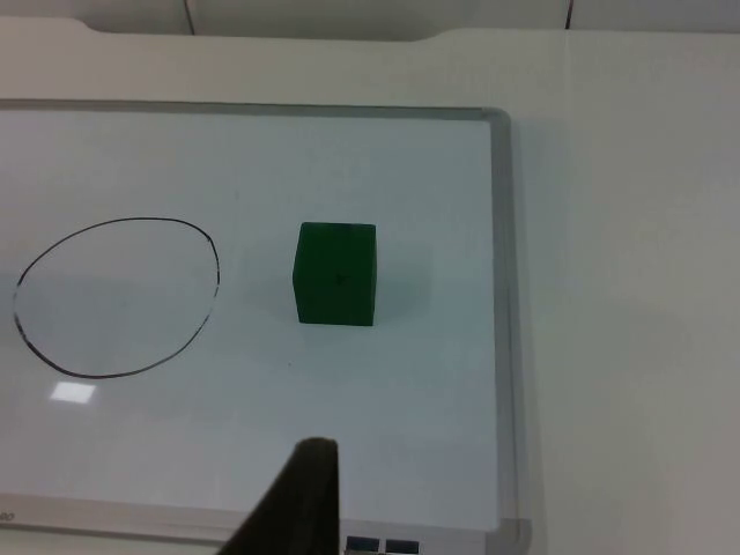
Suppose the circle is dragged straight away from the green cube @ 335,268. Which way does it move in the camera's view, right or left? left
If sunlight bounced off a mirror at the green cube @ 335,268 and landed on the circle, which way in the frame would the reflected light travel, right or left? left
